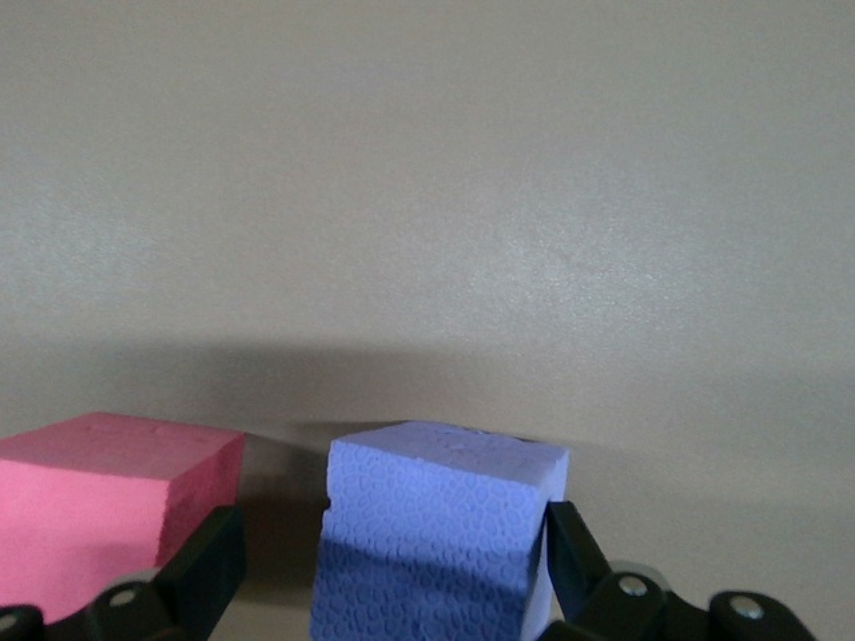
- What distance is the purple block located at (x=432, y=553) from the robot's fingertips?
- 0.03 m.
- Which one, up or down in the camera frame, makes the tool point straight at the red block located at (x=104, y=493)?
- Up.
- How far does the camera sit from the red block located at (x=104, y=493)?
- 0.14 m.
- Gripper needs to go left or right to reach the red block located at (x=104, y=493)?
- Left.
